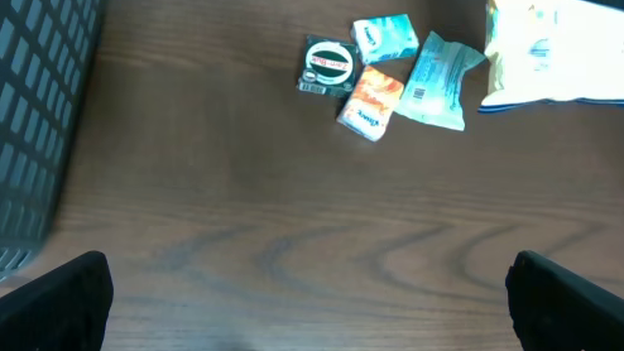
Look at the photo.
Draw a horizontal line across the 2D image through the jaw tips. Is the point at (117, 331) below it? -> yes
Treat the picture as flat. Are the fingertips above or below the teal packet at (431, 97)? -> below
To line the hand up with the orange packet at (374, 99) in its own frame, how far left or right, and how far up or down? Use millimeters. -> right 76 mm, down 100 mm
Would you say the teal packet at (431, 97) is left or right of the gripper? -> right
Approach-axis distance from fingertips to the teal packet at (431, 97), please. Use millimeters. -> 372 mm
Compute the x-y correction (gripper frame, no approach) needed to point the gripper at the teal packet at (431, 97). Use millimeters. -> right 144 mm, down 102 mm
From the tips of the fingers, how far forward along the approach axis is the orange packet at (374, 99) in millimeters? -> 363 mm
